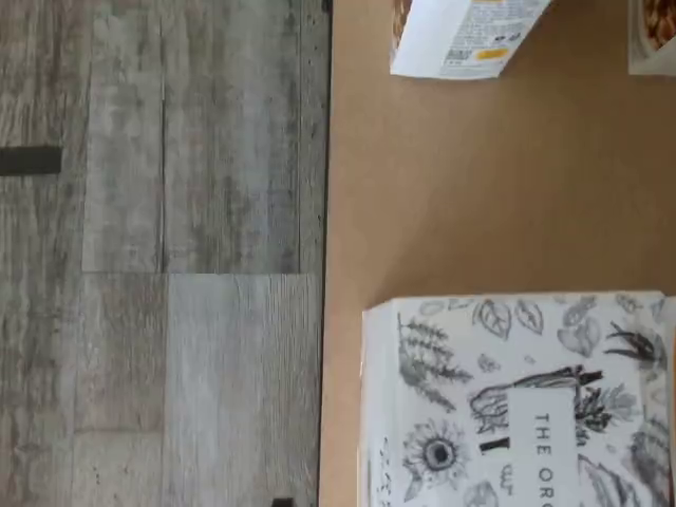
Range to the surface at (58, 62)?

Roughly 410 mm

I'm wondering how far the pale wooden bottom shelf seen at (444, 212) is from the surface at (418, 137).

Roughly 42 mm

Which one is more distant from the lens: the surface at (491, 392) or the surface at (353, 288)?

The surface at (353, 288)

depth from camera for the pale wooden bottom shelf seen at (444, 212)

Roughly 333 mm

